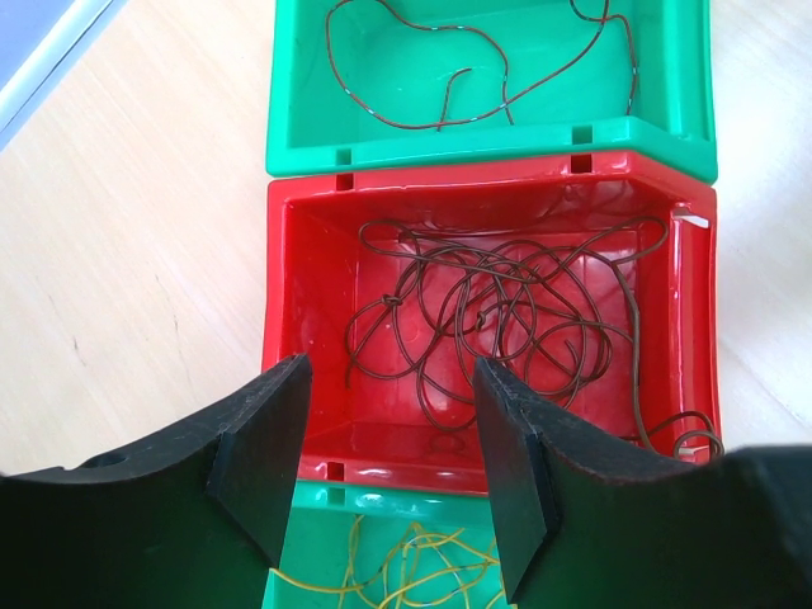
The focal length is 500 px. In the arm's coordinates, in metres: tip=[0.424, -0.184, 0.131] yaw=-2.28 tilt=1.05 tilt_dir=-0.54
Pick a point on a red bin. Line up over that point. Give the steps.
Red bin: at (293, 292)
Where the gripper would land: (457, 370)
Offset right in the image ~ -0.054 m
Offset up in the image ~ 0.031 m
Image right, in the arm's axes = (cos(yaw), sin(yaw)) = (cos(-2.28), sin(-2.28)) = (-0.651, -0.759)
Image up, in the arm's axes = (-sin(yaw), cos(yaw)) = (0.759, -0.651)
Move = offset right * image right + offset up * image up = -0.054 * (-0.651, -0.759) + 0.031 * (0.759, -0.651) = (0.059, 0.021) m
New position = tip + move = (0.424, -0.184) + (0.059, 0.021) = (0.483, -0.163) m
Length of the move = sqrt(0.059**2 + 0.021**2) = 0.063 m
Already lined up (within 0.02 m)? 0.063 >= 0.02, so no
